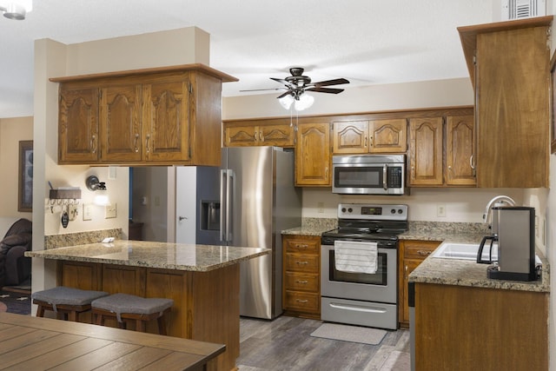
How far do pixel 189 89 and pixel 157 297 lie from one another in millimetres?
1370

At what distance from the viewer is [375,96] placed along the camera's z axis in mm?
5203

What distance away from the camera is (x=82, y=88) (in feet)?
12.1

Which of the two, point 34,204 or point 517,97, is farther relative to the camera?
point 34,204

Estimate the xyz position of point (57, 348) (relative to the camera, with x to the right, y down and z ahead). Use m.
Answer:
(-0.77, 0.57, 1.75)

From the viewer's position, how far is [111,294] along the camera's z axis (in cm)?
325

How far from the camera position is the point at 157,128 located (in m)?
3.44

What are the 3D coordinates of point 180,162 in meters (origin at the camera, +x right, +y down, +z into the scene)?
(-0.66, -0.16, 3.35)

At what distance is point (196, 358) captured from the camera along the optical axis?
1.67 meters

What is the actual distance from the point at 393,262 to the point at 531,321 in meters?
2.42

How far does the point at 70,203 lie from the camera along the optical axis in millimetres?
3727

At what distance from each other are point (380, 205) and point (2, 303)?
14.3 feet

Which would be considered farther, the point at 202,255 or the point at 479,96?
the point at 202,255

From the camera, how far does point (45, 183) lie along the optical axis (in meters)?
3.60

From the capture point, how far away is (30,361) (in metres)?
1.62

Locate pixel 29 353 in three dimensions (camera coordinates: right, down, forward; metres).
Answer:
(-0.84, 0.57, 1.69)

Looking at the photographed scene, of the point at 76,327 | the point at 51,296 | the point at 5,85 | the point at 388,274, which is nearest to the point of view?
the point at 76,327

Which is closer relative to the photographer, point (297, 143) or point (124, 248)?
point (124, 248)

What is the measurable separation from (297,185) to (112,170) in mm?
2031

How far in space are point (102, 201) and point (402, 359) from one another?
2653 mm

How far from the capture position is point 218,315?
3309mm

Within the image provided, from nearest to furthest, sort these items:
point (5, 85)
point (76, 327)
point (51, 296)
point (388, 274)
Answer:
1. point (76, 327)
2. point (51, 296)
3. point (388, 274)
4. point (5, 85)

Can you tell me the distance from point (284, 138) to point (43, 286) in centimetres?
285
